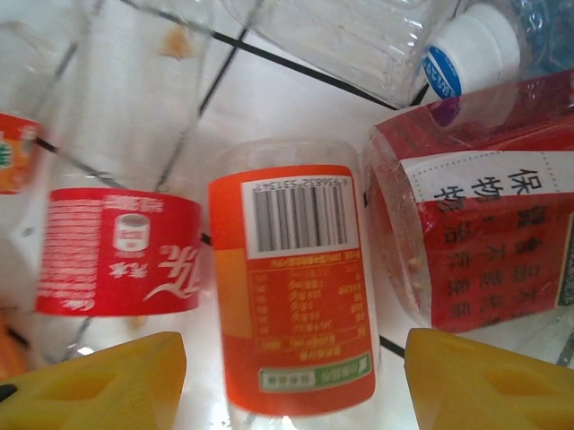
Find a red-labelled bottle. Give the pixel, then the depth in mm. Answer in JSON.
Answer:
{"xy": [121, 255], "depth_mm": 125}

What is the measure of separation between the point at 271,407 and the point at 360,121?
0.13 meters

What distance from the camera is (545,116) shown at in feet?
0.32

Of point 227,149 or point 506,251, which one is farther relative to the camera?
point 227,149

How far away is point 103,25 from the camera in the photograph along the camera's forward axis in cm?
21.3

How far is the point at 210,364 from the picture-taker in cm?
17.1

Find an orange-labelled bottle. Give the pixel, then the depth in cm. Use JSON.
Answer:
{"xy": [291, 296], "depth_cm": 10.7}

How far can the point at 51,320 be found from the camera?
7.60 inches

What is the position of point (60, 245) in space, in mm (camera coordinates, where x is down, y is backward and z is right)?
(10, -127, -82)

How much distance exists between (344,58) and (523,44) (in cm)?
8.1

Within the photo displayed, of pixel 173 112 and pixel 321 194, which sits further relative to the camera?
pixel 173 112

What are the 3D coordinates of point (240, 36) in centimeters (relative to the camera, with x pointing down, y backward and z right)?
(-9.9, -19.2, -2.5)

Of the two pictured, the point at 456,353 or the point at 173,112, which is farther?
the point at 173,112

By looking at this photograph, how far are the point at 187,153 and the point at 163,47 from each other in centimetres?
6.7

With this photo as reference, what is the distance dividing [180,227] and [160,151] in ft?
0.23

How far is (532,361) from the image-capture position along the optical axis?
70 mm

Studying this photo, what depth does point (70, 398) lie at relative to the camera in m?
0.07

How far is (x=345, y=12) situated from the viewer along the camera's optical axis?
0.18 m

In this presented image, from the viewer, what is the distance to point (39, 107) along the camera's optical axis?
215 millimetres
